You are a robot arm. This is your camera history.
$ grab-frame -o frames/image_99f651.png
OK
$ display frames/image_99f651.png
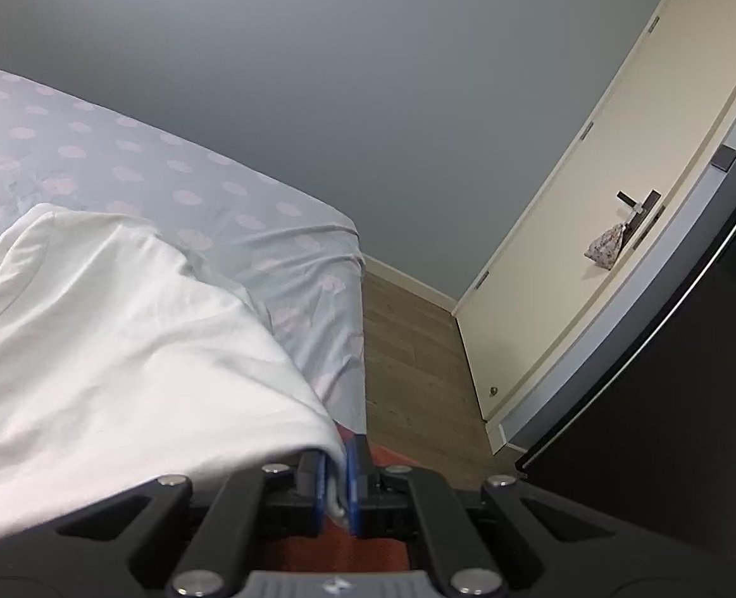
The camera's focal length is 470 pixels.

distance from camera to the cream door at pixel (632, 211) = 1.61m
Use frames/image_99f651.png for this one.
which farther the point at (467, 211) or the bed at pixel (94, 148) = The point at (467, 211)
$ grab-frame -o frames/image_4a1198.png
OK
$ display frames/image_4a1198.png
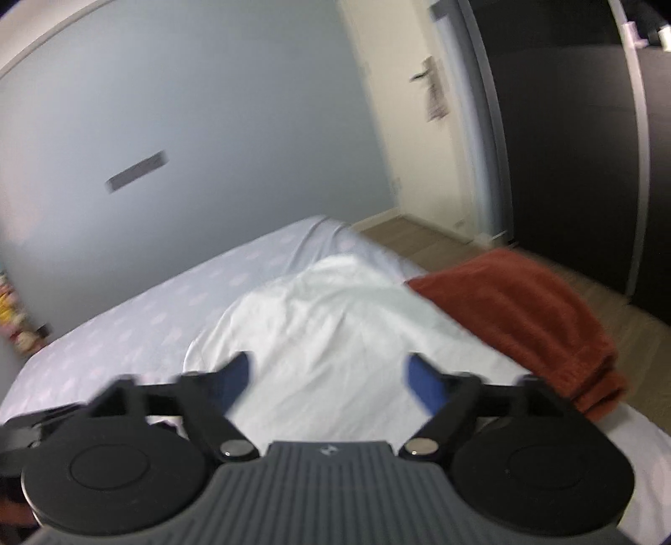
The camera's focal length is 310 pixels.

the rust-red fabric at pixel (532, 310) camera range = 0.33m
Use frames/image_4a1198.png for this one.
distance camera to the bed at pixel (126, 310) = 1.13m
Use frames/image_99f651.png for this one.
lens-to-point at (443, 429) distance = 1.85m
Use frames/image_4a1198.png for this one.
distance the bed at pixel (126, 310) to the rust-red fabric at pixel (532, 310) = 1.38m
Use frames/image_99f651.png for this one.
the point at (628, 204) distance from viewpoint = 1.63m
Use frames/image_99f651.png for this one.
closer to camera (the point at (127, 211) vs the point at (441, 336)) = The point at (127, 211)
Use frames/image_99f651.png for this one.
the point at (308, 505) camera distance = 0.09m
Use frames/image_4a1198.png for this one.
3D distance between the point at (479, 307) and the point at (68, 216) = 2.29m
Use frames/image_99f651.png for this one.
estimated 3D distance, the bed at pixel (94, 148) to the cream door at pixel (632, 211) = 1.79m
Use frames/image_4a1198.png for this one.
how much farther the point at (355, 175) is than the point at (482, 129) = 0.91m
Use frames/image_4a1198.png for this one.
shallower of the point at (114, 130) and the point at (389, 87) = The point at (114, 130)
